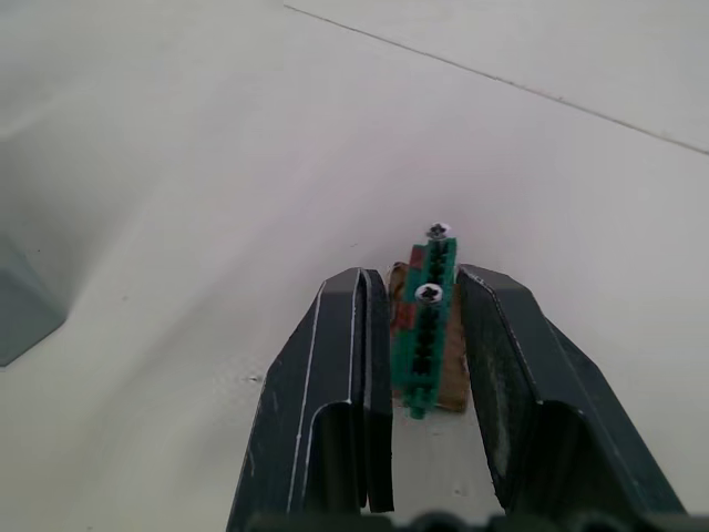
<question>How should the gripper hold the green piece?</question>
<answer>Gently, by its long sides</answer>
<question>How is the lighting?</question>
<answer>The lighting is soft and diffuse, with faint shadows on the pale surface.</answer>
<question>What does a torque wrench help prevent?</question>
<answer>It helps prevent over-tightening or under-tightening bolts and nuts.</answer>
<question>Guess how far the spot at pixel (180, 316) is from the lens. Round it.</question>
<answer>The camera is 13cm from the spot at pixel (180, 316).</answer>
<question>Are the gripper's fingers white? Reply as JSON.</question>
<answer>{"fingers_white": false, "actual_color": "black"}</answer>
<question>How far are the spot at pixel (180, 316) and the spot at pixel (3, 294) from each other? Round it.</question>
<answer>Approximately 4cm.</answer>
